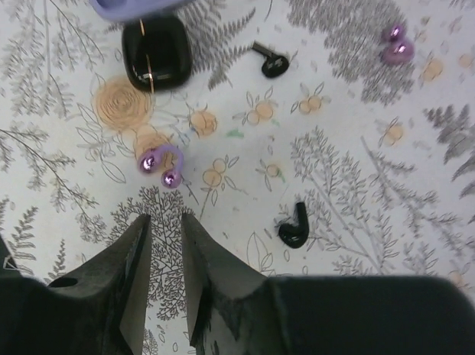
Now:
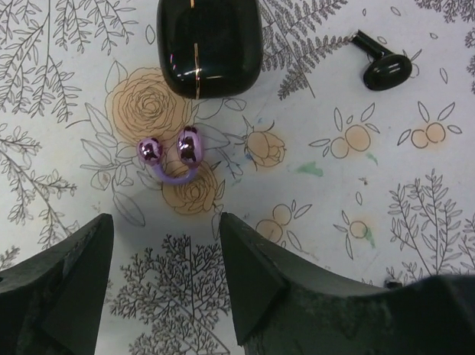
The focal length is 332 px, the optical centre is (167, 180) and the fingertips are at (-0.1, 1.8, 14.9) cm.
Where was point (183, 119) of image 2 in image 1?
[146, 108]
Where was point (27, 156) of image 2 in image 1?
[38, 142]
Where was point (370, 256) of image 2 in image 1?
[283, 188]
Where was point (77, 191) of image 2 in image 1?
[76, 163]
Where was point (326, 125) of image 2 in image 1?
[242, 104]
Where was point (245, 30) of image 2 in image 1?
[179, 47]
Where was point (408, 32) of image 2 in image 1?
[287, 40]
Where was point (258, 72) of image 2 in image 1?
[192, 73]
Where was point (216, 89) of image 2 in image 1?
[165, 86]
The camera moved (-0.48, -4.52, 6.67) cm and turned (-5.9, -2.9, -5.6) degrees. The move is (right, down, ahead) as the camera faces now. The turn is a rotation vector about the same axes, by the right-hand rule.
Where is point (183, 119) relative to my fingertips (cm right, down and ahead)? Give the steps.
Match in image 1: (146, 108)
Lens distortion: small
Without the rotation = (146, 108) rotated by (5.9, 2.9, 5.6) degrees = (171, 70)
Parallax in y = 70 - 119 = -49 px
Pixels from centre = 70 - 180 = -110 px
Depth = (focal length * move down - pixels from centre * move ahead) / parallax = (332 * (-4.52) - (-110) * 6.67) / (-49) = (-1500.64 - (-733.7)) / (-49) = -766.94 / (-49) = 15.7 cm
Right of the camera = (x - centre x) * depth / focal length = (183 - 167) * 15.7 / 332 = 0.8 cm
Down from the camera = (y - centre y) * depth / focal length = (119 - 180) * 15.7 / 332 = -2.9 cm
Offset = (right, down, depth) - fingertips = (0.8, -2.9, 15.7) - (-0.1, 1.8, 14.9) = (0.9, -4.7, 0.8) cm
If I closed now, would that point be between the fingertips? no
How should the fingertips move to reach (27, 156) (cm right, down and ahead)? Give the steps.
Match in image 1: (38, 142)
Lens distortion: small
Without the rotation = (38, 142) rotated by (5.9, 2.9, 5.6) degrees = (61, 96)
Parallax in y = 96 - 156 = -60 px
Pixels from centre = 96 - 180 = -84 px
Depth = (focal length * move down - pixels from centre * move ahead) / parallax = (332 * (-4.52) - (-84) * 6.67) / (-60) = (-1500.64 - (-560.28)) / (-60) = -940.36 / (-60) = 15.7 cm
Right of the camera = (x - centre x) * depth / focal length = (27 - 167) * 15.7 / 332 = -6.6 cm
Down from the camera = (y - centre y) * depth / focal length = (156 - 180) * 15.7 / 332 = -1.1 cm
Offset = (right, down, depth) - fingertips = (-6.6, -1.1, 15.7) - (-0.1, 1.8, 14.9) = (-6.5, -2.9, 0.8) cm
If I closed now, would that point be between the fingertips? no
